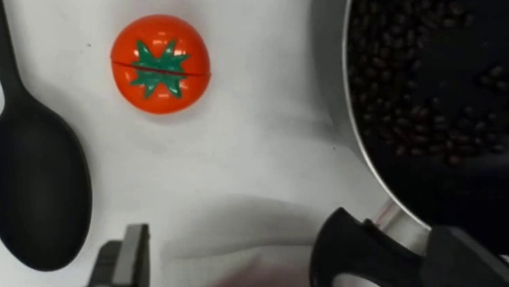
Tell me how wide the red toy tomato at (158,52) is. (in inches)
approx. 2.1 in
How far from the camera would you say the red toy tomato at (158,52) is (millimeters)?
approx. 279 mm
